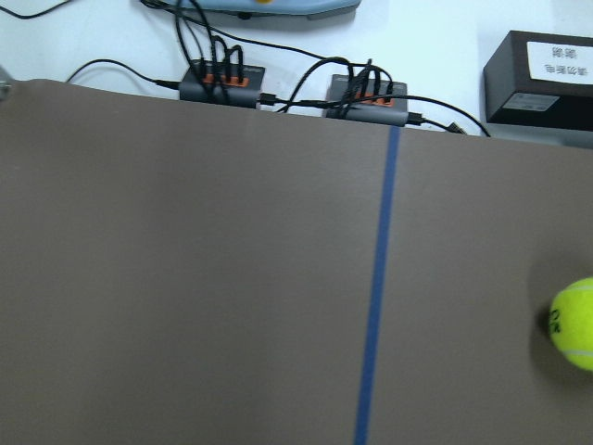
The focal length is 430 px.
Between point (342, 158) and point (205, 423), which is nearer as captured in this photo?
point (205, 423)

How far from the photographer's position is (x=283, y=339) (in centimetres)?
34.7

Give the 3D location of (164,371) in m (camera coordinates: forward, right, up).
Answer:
(0.337, -0.104, -0.119)

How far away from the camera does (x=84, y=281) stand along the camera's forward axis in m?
0.357

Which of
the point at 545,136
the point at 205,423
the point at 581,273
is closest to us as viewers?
the point at 205,423

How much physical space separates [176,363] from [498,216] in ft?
0.995

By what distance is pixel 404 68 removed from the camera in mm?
546

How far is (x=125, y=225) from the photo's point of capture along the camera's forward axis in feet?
1.219

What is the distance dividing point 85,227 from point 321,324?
0.720 feet

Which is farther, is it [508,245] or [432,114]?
[432,114]

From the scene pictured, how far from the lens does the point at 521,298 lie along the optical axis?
36.1 centimetres

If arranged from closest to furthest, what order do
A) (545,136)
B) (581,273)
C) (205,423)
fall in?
1. (205,423)
2. (581,273)
3. (545,136)

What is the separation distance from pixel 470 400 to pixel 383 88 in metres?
0.337

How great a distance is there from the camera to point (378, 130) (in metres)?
0.405

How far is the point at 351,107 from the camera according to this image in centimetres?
49.1

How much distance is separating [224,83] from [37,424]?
37.5 centimetres

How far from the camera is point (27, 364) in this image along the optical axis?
0.336m

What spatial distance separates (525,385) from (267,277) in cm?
22.5

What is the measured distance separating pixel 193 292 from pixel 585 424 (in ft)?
1.079

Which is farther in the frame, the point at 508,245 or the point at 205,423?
the point at 508,245

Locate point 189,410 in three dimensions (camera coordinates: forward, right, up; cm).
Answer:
(32.9, -8.3, -14.6)

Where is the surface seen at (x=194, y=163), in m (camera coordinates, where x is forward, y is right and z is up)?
(0.390, -0.094, 0.052)

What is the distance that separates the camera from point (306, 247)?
0.370 m
